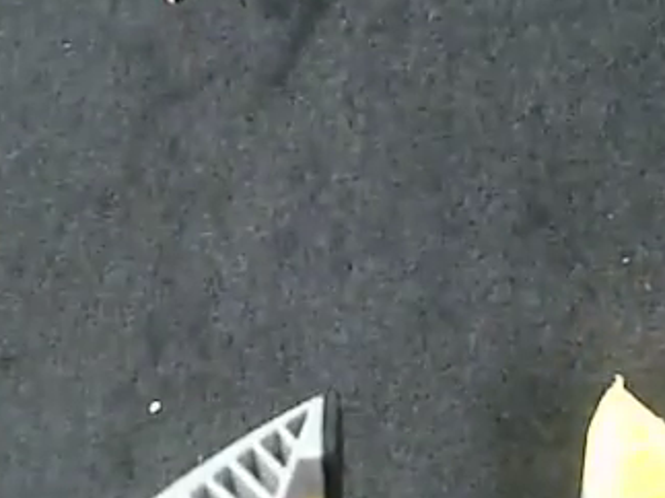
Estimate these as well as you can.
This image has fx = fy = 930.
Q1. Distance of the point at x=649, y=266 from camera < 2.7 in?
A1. No.

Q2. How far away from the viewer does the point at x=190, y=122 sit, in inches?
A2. 7.2

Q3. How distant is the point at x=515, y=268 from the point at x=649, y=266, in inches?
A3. 0.8

